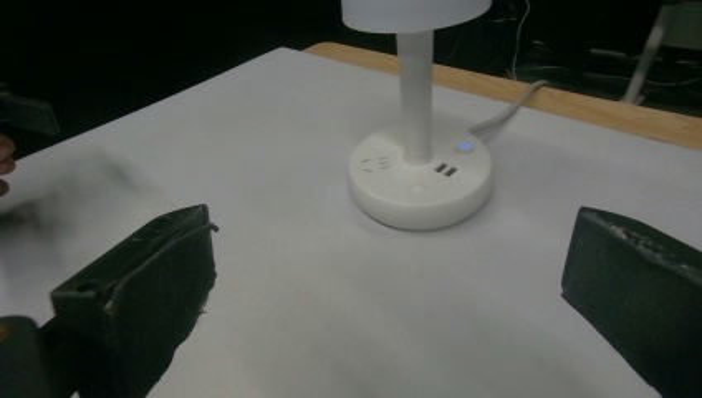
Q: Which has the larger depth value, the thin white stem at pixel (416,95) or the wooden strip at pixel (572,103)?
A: the wooden strip
